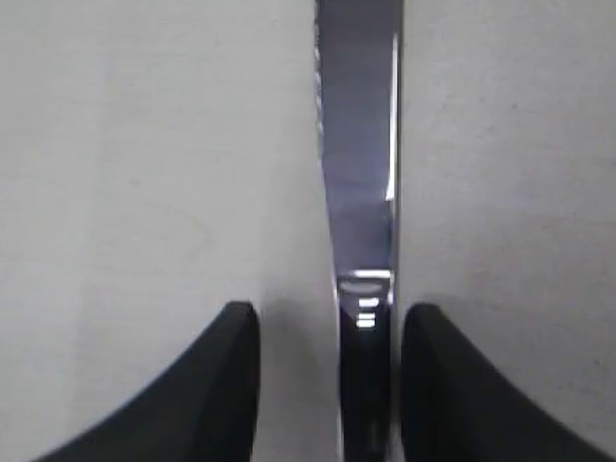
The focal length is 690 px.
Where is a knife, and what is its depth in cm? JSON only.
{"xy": [359, 153], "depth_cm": 13.6}
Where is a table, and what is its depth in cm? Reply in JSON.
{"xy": [76, 82], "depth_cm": 15.5}
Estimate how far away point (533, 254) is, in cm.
12.6
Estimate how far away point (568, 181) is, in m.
0.12
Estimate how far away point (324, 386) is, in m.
0.13
